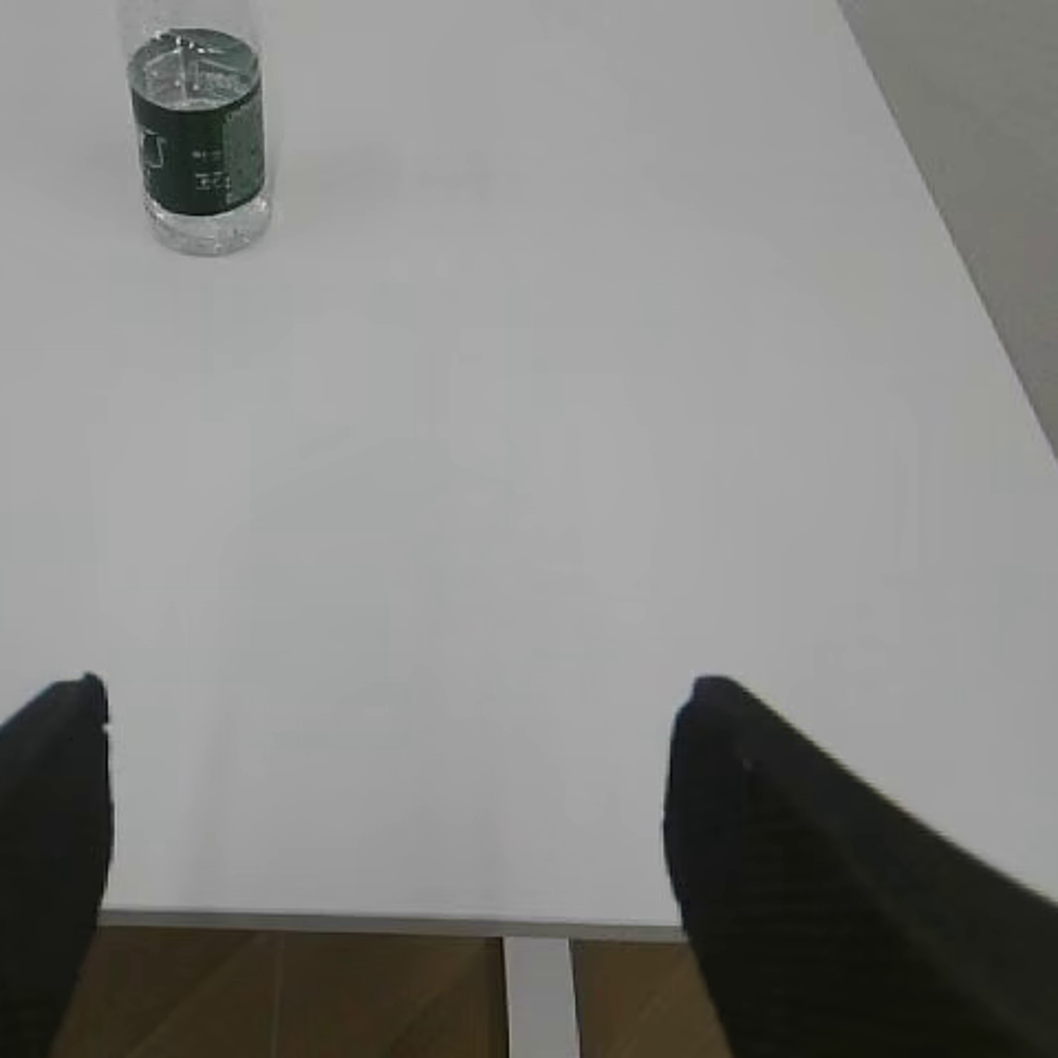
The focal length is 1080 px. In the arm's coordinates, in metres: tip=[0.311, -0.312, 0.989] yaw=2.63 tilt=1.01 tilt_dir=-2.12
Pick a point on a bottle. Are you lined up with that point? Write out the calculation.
Bottle: pixel (192, 49)
Where the gripper would land if lowered vertically: (322, 1017)
Offset right in the picture ~ -0.061 m
Offset up in the picture ~ 0.351 m
Picture right, in the arm's axes = (cos(yaw), sin(yaw)) = (cos(2.63), sin(2.63)) = (-0.872, 0.490)
Picture up, in the arm's axes = (-sin(yaw), cos(yaw)) = (-0.490, -0.872)
Move = offset right * picture right + offset up * picture up = -0.061 * (-0.872, 0.490) + 0.351 * (-0.490, -0.872) = (-0.119, -0.336) m
Target = tip + move = (0.311, -0.312) + (-0.119, -0.336) = (0.192, -0.648) m
Distance to move = sqrt((-0.119)**2 + (-0.336)**2) = 0.356 m
Lined up (within 0.02 m)? 0.356 >= 0.02, so no
